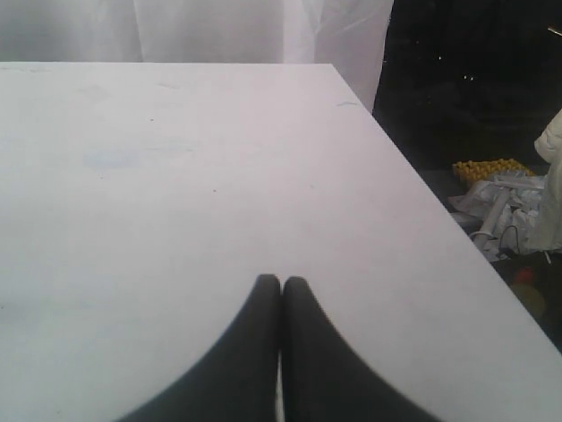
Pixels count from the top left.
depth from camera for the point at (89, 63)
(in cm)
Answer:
72.2
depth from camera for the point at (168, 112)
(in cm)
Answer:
58.2
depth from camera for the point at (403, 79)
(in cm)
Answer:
153.9
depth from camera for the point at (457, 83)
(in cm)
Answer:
158.5
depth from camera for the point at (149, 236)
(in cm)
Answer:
38.6
